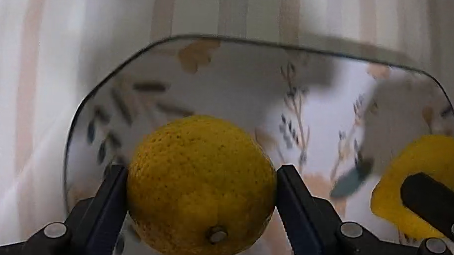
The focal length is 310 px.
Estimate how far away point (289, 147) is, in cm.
17.6
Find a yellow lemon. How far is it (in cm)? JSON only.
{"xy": [199, 182], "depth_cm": 9.3}
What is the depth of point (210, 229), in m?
0.090
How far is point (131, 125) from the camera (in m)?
0.161
